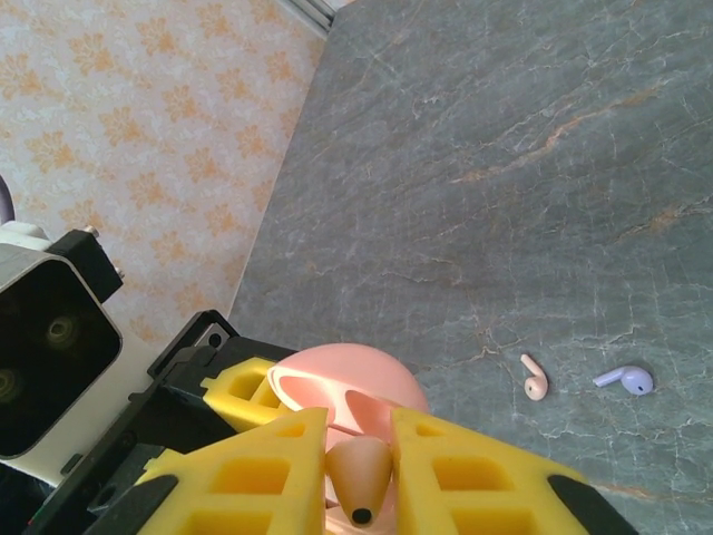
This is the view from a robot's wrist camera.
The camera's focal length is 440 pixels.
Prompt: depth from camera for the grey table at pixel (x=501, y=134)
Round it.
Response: approximately 40 centimeters

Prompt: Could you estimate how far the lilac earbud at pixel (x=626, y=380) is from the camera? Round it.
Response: approximately 26 centimeters

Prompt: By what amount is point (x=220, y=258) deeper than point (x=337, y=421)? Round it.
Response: approximately 63 centimeters

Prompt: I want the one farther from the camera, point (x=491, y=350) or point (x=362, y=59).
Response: point (x=362, y=59)

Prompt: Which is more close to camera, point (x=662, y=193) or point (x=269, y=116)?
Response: point (x=662, y=193)

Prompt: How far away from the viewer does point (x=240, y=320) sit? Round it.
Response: approximately 65 centimeters

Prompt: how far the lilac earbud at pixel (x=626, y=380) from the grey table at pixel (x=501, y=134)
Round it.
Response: approximately 24 centimeters

